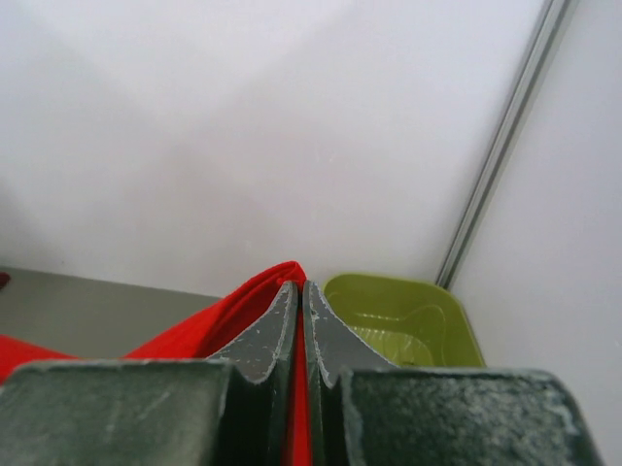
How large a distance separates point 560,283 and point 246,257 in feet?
1.92

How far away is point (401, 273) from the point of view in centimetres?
83.8

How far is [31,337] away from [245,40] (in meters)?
0.69

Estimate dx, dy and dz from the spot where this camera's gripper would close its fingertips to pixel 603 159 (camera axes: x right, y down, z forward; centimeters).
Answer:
(35.5, -11.2, 30.3)

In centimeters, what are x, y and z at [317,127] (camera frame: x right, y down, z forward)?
(1.1, -19.2, 67.3)

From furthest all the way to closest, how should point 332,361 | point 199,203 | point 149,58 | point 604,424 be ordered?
point 199,203 → point 149,58 → point 604,424 → point 332,361

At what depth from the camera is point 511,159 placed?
642mm

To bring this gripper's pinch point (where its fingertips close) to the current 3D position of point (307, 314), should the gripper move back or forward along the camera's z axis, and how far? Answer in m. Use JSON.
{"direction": "back", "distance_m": 0.043}

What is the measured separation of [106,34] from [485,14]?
0.59 metres

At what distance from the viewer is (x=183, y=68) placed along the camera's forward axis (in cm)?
62.8

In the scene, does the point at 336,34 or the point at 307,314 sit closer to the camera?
the point at 307,314

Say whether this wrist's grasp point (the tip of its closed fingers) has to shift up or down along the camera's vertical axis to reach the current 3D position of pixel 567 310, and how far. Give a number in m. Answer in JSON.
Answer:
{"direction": "down", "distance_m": 0.072}

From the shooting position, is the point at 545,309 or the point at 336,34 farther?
the point at 336,34

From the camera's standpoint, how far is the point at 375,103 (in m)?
0.64

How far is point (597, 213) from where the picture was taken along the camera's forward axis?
444 millimetres

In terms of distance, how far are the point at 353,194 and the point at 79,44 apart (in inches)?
20.94

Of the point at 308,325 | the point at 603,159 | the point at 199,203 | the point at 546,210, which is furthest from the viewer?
the point at 199,203

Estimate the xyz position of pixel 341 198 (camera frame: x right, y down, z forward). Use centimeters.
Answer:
(6.0, -7.4, 74.7)

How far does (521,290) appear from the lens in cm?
56.5

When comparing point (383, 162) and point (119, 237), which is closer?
point (383, 162)

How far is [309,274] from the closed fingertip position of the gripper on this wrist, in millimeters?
709

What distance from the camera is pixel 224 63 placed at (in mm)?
621

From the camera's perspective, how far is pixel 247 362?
0.242 ft

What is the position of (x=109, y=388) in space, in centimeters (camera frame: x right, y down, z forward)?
(-1.7, 1.3, 3.2)

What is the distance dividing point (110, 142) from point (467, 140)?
655 mm

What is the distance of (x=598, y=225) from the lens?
441 millimetres

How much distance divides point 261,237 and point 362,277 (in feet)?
0.75
